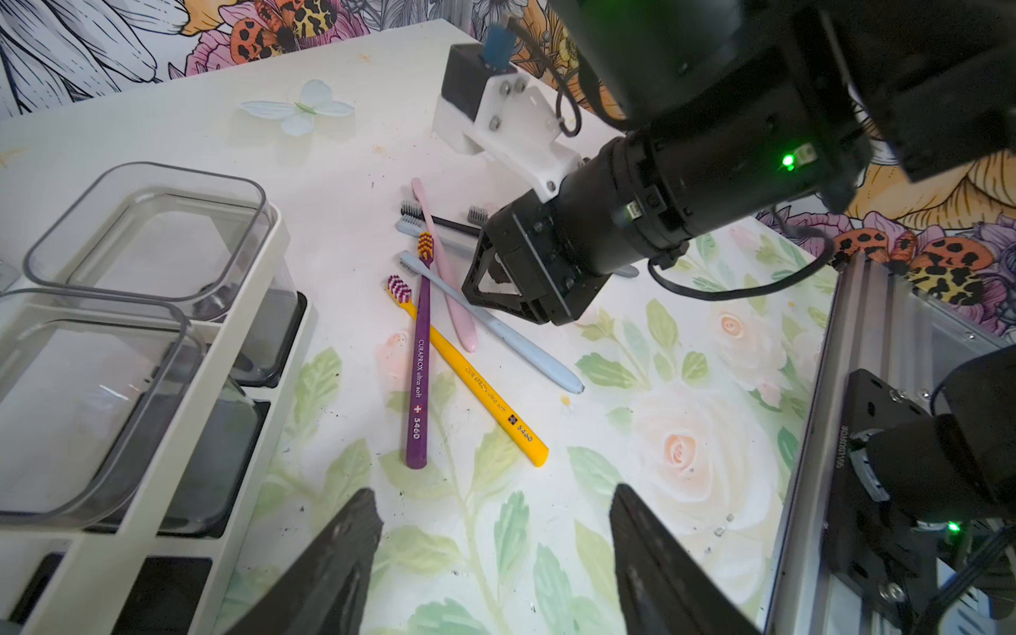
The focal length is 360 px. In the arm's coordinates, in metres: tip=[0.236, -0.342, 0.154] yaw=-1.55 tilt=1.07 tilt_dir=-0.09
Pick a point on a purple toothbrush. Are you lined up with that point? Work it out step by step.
Purple toothbrush: pixel (417, 379)
Where the gripper would land if it went straight down: (451, 540)
Offset right in the image ≈ -0.031 m
Offset up in the image ≈ 0.092 m
Image right, in the arm's axes = (cos(yaw), sin(yaw)) = (cos(-1.55), sin(-1.55)) = (0.021, -1.000)
Image up, in the arm's axes = (-sin(yaw), cos(yaw)) = (1.000, 0.021)
Move = offset right × image right + offset up × image up = -0.031 × (0.021, -1.000) + 0.092 × (1.000, 0.021) = (0.091, 0.033) m
Goal = tip + move = (0.236, -0.342) + (0.091, 0.033) = (0.327, -0.309) m
Distance to move = √(0.091² + 0.033²) = 0.097 m
Lined up (within 0.02 m)? 0.097 ≥ 0.02, so no
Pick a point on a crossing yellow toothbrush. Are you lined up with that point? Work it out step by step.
Crossing yellow toothbrush: pixel (489, 392)
Where the gripper would land if it went straight down: (451, 540)
Offset right in the image ≈ 0.022 m
Offset up in the image ≈ 0.088 m
Image right, in the arm's axes = (cos(yaw), sin(yaw)) = (cos(-1.55), sin(-1.55)) = (0.021, -1.000)
Image up, in the arm's axes = (-sin(yaw), cos(yaw)) = (1.000, 0.021)
Move = offset right × image right + offset up × image up = 0.022 × (0.021, -1.000) + 0.088 × (1.000, 0.021) = (0.088, -0.020) m
Goal = tip + move = (0.236, -0.342) + (0.088, -0.020) = (0.324, -0.362) m
Distance to move = √(0.088² + (-0.020)²) = 0.090 m
Lined up (within 0.02 m)? 0.090 ≥ 0.02, so no
